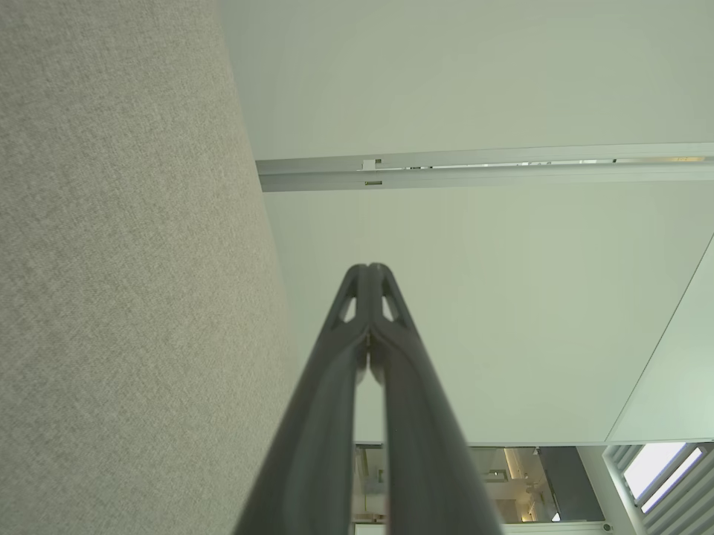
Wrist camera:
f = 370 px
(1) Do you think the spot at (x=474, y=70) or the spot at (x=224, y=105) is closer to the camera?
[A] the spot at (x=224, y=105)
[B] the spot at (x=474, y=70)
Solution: A
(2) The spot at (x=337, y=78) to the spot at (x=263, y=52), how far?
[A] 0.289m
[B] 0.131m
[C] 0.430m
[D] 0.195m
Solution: B
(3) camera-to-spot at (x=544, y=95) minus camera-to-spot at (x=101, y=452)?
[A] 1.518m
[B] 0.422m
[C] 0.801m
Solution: B
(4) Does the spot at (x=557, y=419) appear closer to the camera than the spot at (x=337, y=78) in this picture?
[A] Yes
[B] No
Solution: B
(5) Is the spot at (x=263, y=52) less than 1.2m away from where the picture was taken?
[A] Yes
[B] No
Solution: A
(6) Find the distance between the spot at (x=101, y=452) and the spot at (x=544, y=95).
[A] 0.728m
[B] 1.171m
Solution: A
